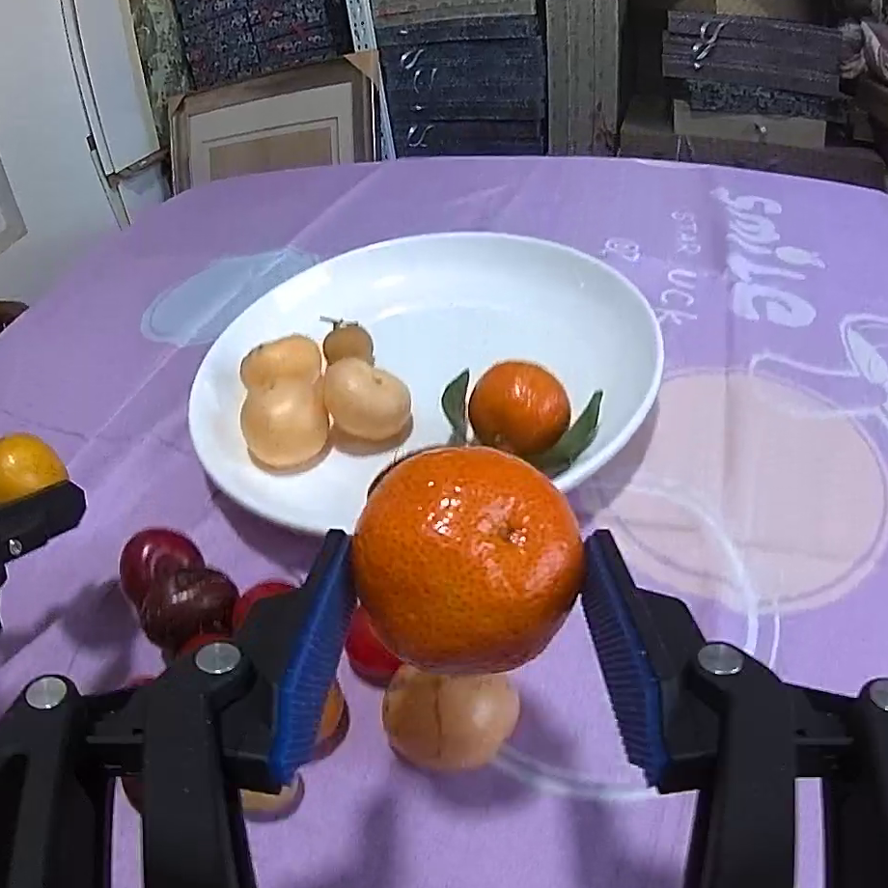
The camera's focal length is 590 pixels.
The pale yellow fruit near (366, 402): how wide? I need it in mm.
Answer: 46 mm wide.
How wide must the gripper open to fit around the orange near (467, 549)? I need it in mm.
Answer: About 46 mm across.
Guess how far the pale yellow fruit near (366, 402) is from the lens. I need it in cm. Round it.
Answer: It's roughly 28 cm from the lens.
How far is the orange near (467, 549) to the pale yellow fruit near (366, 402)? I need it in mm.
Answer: Roughly 181 mm in a straight line.
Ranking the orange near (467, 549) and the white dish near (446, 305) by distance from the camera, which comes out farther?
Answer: The white dish is deeper.
